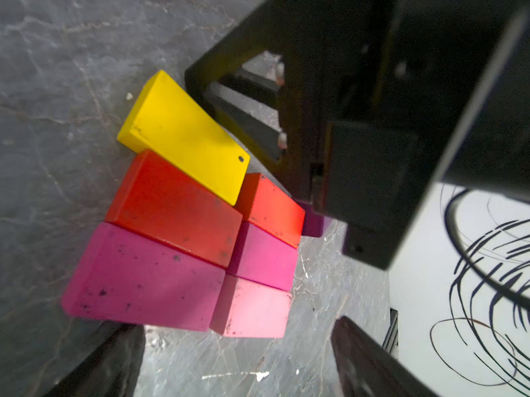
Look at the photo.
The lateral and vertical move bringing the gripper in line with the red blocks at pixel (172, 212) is 3 cm left and 4 cm up.
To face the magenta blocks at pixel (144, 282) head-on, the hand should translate 3 cm left and 2 cm up.
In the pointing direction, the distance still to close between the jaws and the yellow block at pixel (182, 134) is 4 cm.
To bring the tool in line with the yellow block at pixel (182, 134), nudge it left.
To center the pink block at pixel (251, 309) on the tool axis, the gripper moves 1 cm right and 2 cm down.
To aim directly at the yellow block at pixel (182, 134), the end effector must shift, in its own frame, up.
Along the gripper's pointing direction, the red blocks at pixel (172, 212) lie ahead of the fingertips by 2 cm.
